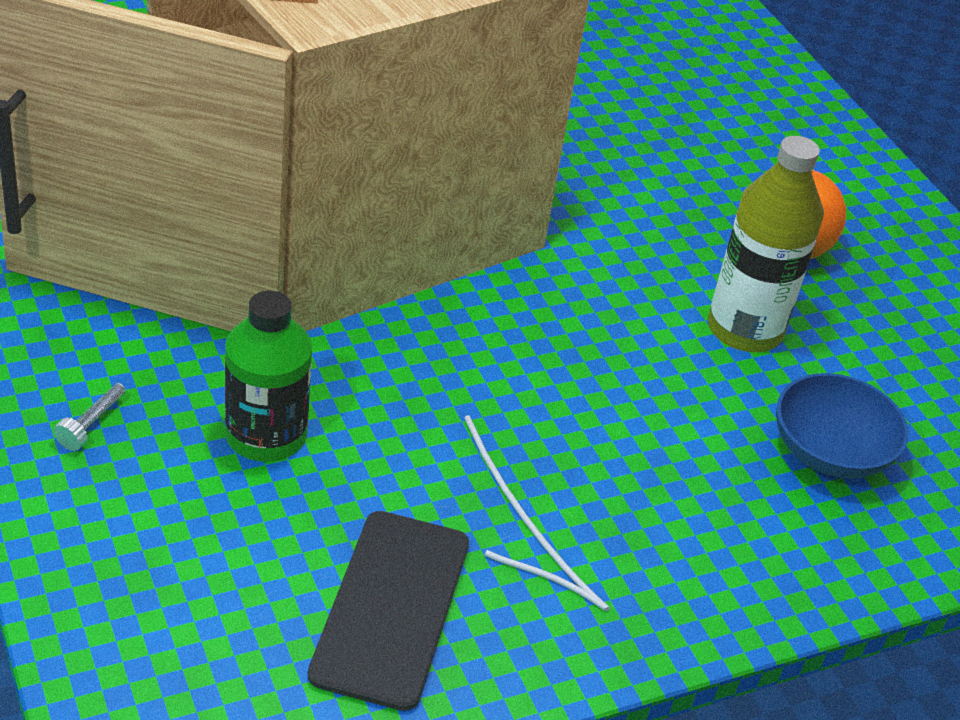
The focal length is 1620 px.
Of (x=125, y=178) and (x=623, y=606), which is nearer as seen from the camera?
(x=623, y=606)

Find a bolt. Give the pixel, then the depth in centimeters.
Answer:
(76,429), 118.1 centimeters

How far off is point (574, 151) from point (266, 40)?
329mm

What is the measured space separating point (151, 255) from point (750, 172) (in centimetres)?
59.5

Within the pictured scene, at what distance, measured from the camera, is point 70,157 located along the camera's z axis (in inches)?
48.27

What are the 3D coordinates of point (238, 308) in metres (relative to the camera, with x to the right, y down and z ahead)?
(-0.192, -0.041, 1.283)

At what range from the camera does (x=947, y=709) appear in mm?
2065

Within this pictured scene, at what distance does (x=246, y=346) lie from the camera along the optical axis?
3.761ft

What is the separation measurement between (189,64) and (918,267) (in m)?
0.70

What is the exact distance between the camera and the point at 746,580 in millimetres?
1176

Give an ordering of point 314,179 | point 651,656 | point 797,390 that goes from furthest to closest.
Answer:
point 797,390 > point 314,179 > point 651,656

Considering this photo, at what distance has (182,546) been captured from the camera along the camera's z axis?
1.14 m

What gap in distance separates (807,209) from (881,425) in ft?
0.60

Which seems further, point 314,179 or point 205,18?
point 205,18

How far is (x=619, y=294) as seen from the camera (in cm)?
139.4

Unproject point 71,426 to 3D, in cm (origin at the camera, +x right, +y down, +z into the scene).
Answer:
(-29.8, 4.9, 118.0)

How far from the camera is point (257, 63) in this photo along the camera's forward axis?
1123 millimetres

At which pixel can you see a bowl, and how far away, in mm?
[841,425], 1300 mm

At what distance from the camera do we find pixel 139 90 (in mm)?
1166
